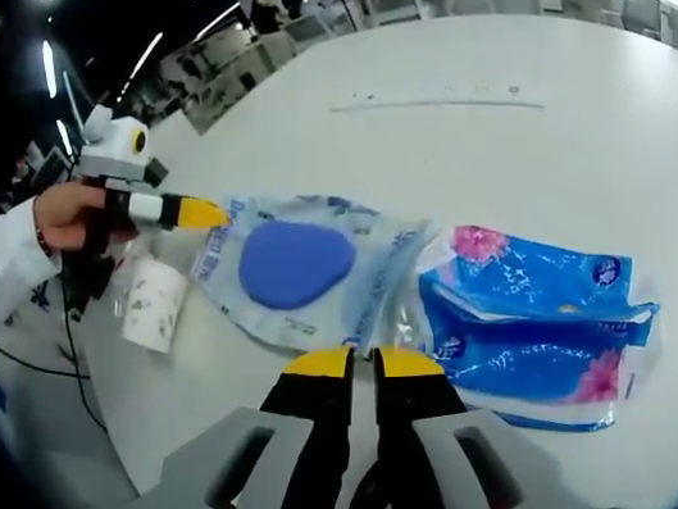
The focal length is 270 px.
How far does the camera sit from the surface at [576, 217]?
0.135 m
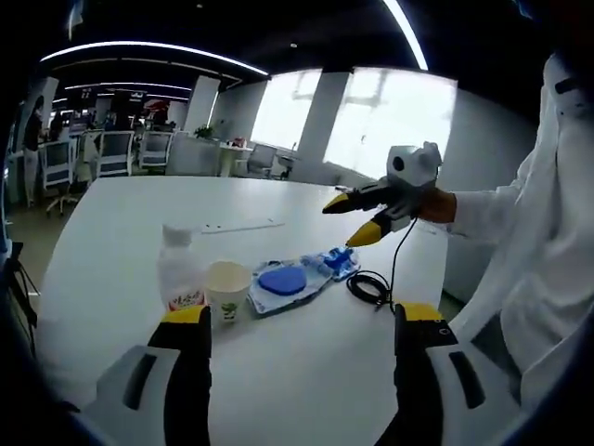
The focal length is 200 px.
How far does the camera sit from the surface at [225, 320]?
0.257 m
